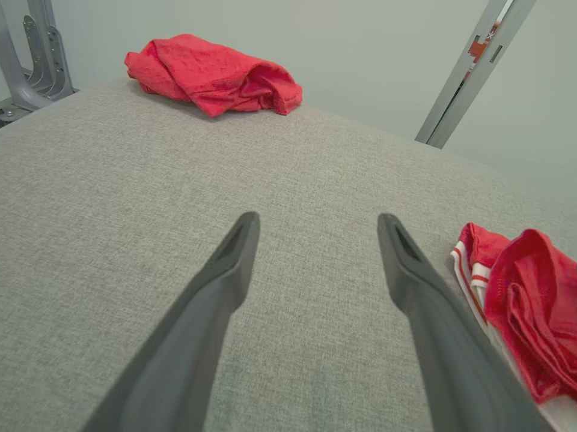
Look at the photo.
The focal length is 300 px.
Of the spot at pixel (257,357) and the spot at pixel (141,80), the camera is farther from the spot at pixel (141,80).
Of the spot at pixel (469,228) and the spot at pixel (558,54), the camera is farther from the spot at pixel (558,54).
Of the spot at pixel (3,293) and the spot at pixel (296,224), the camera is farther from the spot at pixel (296,224).
